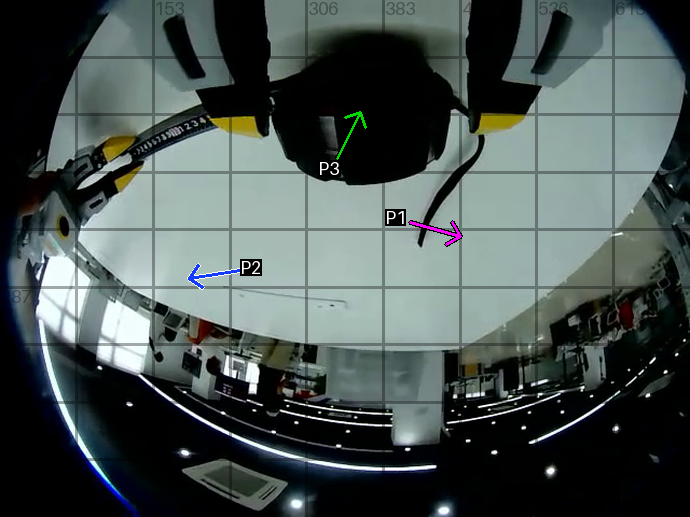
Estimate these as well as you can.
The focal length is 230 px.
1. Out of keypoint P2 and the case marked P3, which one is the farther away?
keypoint P2
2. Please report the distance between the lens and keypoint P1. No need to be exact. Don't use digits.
twenty-four centimetres
